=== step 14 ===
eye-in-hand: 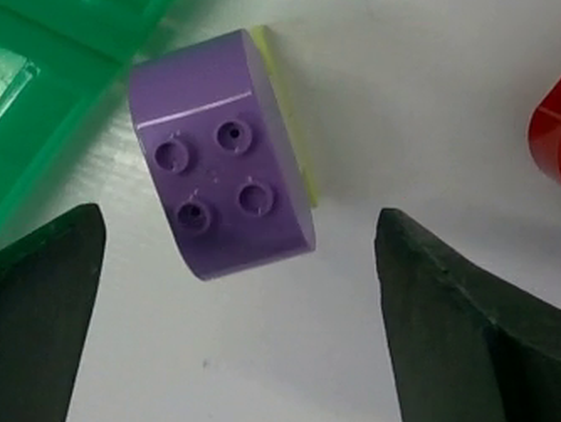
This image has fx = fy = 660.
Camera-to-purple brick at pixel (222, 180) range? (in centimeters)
16.6 centimetres

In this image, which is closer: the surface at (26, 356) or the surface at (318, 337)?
the surface at (26, 356)

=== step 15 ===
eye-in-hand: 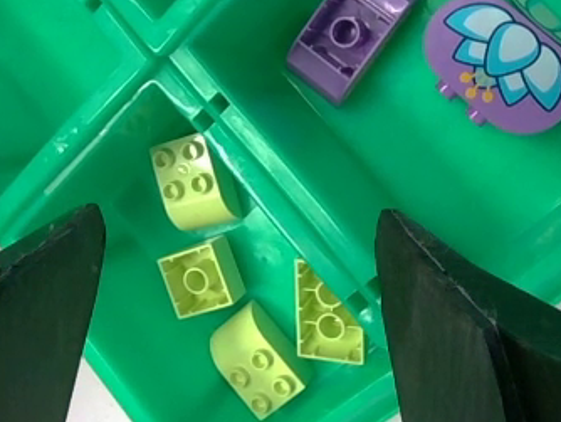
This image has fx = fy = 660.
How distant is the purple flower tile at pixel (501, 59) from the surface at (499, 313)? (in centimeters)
18.9 centimetres

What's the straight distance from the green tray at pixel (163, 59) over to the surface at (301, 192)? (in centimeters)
7.3 centimetres

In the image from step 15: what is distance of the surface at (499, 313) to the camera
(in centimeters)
8.9 centimetres

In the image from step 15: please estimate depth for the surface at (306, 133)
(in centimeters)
28.3 centimetres

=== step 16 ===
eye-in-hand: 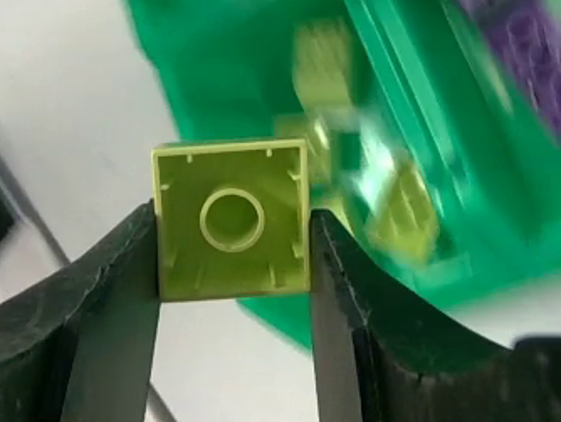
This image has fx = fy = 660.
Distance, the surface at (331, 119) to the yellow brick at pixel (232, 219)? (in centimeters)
23.8 centimetres

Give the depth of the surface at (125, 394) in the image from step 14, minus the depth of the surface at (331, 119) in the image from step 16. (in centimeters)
-9.4 centimetres

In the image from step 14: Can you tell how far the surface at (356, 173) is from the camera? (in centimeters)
24.2 centimetres

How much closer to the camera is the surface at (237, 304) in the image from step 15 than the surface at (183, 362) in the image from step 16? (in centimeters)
10.6 centimetres

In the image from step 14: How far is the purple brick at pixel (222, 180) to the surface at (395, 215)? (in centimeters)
4.8 centimetres

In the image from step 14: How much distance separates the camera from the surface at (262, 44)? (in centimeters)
22.9 centimetres

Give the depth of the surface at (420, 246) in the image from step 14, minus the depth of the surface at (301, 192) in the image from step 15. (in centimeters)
-12.8 centimetres

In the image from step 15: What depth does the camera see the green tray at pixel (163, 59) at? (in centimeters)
24.6 centimetres

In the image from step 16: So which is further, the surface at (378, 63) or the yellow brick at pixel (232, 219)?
the surface at (378, 63)

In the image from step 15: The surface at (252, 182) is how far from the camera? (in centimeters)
25.2 centimetres

